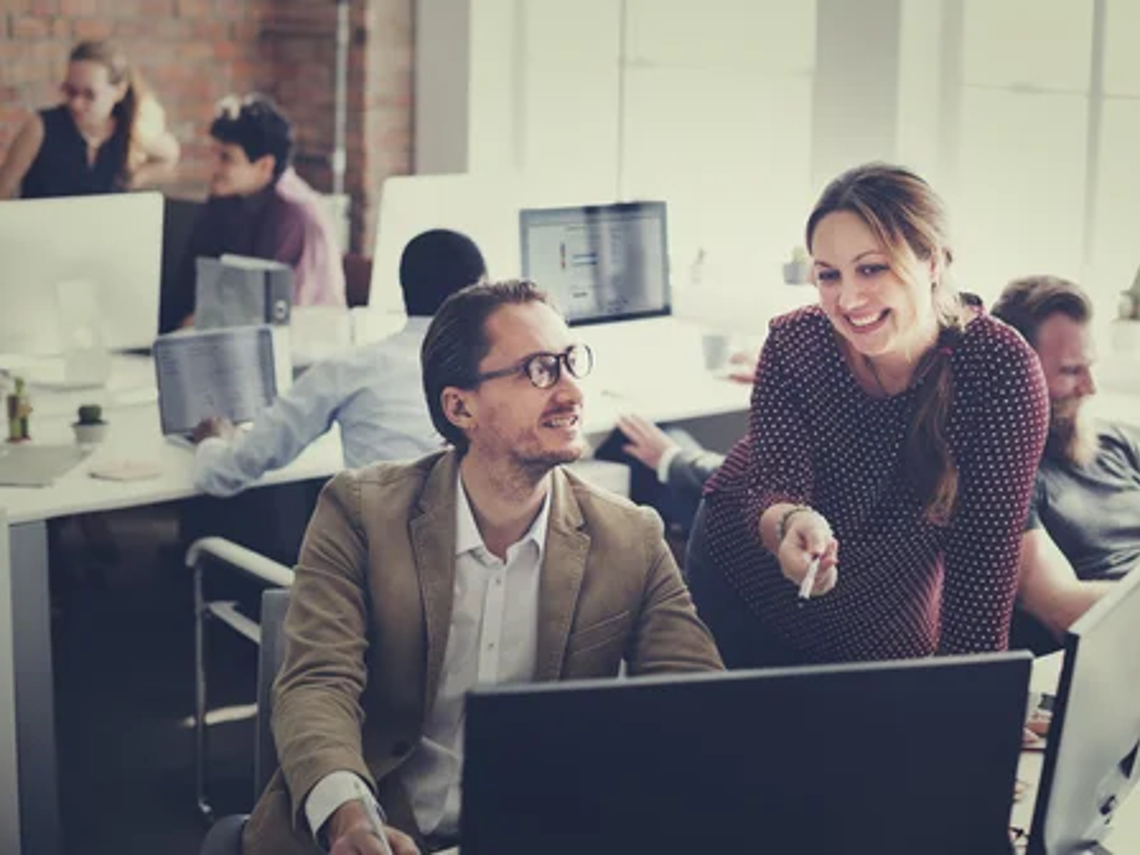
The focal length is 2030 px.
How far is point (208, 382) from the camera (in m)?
4.586
